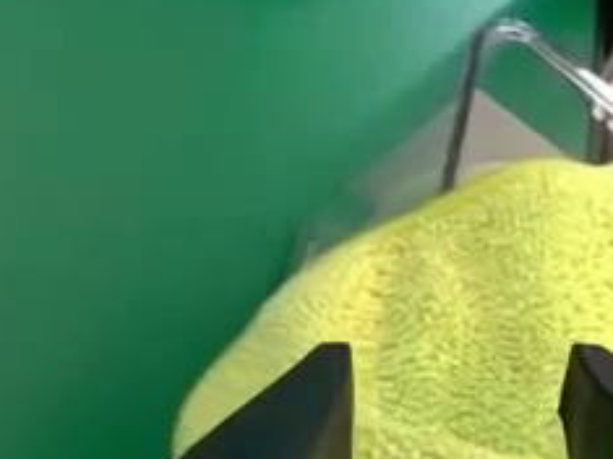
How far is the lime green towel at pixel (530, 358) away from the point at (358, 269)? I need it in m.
About 0.037 metres.

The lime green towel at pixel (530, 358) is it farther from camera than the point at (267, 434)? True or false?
True.

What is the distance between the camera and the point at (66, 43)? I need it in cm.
About 26.8 centimetres.

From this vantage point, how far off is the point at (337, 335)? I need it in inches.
About 6.2 inches.

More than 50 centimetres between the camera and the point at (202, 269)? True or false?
False.

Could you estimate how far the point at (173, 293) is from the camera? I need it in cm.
About 25.7 centimetres.

